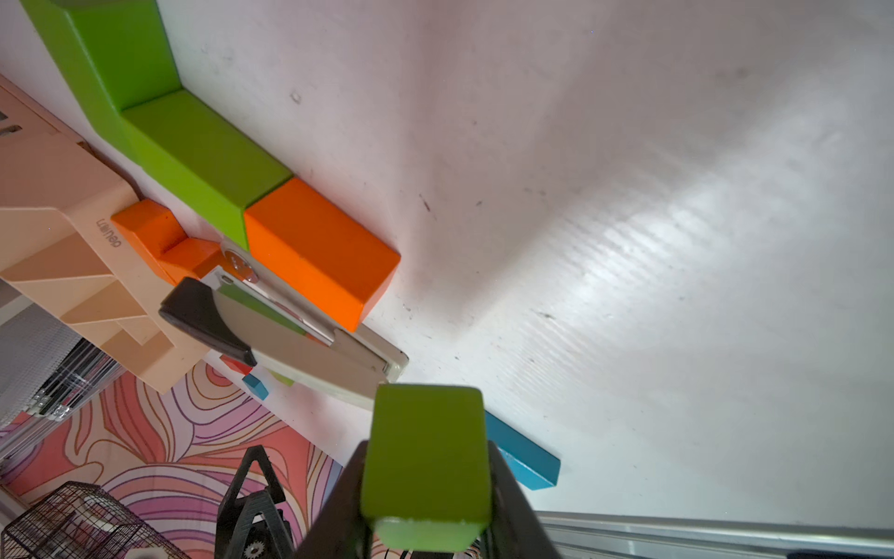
How broad is the orange block at (314, 247) (cm)? -> approx. 3.9 centimetres
how long is the orange block at (314, 247) actually, not in the image
Use cm. -> approx. 6.2 centimetres
Between the green brick at (104, 37) and the orange block at (314, 247), how far is it (cm)? -> approx. 9.7 centimetres
Camera distance of the orange block at (314, 247) (cm)? -> approx. 12.8 centimetres
